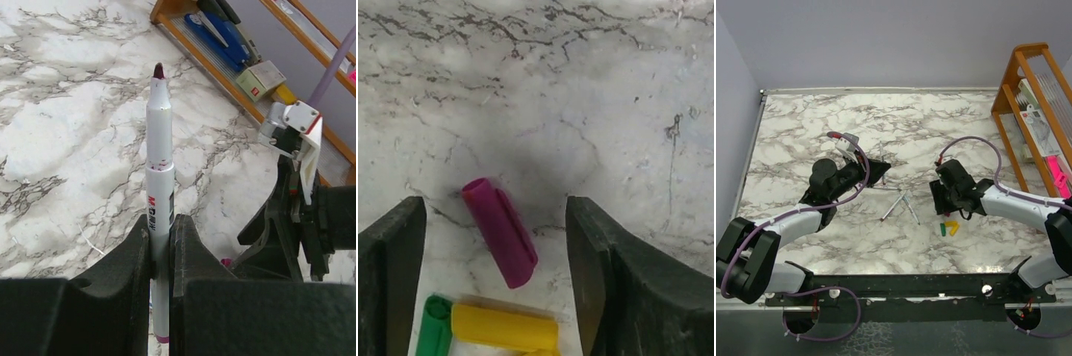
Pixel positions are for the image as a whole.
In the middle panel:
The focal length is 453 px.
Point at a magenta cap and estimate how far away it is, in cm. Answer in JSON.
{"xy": [502, 232], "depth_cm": 16.1}
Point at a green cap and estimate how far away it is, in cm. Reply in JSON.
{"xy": [434, 345], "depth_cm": 17.8}
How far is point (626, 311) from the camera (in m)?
0.07
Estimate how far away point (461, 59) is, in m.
0.15
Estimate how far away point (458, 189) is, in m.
0.17
